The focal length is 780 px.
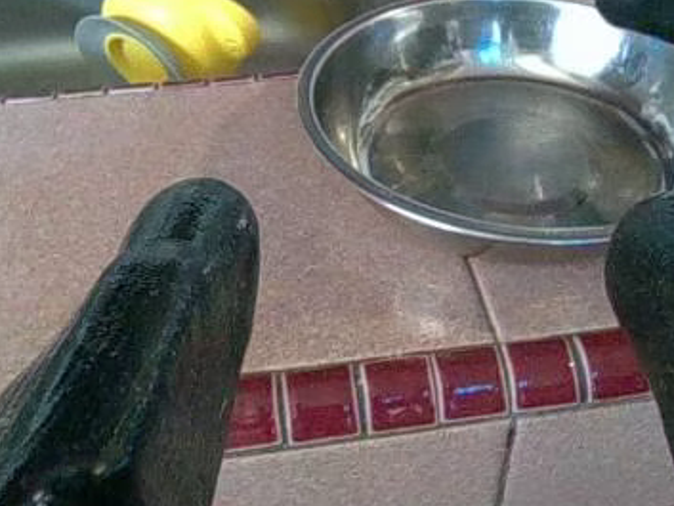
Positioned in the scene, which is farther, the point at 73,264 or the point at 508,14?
the point at 508,14

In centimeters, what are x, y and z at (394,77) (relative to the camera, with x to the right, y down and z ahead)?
(2.1, -6.4, 27.6)

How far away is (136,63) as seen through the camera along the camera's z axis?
0.540 meters

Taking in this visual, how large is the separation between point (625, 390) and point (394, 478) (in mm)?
64

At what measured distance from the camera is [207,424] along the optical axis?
85 millimetres

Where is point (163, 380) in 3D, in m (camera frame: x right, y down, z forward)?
(-0.015, 0.011, 0.069)

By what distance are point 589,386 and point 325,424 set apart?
0.222 feet

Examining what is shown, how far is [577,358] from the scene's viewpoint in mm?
201

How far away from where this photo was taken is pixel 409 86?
0.911 ft

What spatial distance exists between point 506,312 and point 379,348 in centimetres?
3.7

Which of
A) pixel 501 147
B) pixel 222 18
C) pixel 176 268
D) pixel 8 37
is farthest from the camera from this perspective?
pixel 8 37

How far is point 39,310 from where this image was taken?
219 millimetres

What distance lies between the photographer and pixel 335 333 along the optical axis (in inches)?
8.20

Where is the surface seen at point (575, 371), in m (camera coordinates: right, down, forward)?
(0.061, 0.030, 0.199)

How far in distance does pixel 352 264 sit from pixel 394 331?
2.8 cm

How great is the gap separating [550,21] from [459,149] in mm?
67

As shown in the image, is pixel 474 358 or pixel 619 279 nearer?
pixel 619 279

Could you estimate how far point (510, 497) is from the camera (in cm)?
22.7

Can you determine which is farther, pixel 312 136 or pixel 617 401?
pixel 312 136

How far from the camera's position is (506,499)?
0.748 ft

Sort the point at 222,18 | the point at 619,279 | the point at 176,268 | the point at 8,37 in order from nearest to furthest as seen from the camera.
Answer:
the point at 176,268 → the point at 619,279 → the point at 222,18 → the point at 8,37

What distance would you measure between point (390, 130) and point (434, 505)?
12.1cm

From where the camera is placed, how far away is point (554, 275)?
0.721 ft
